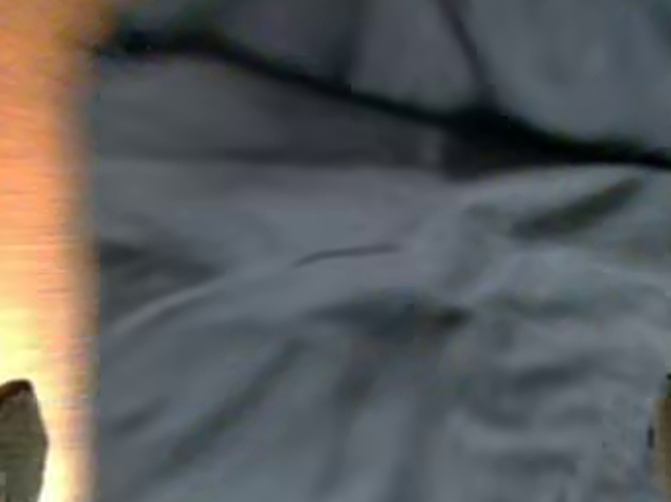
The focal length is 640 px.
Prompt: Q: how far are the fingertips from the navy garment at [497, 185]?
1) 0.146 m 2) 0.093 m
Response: 2)

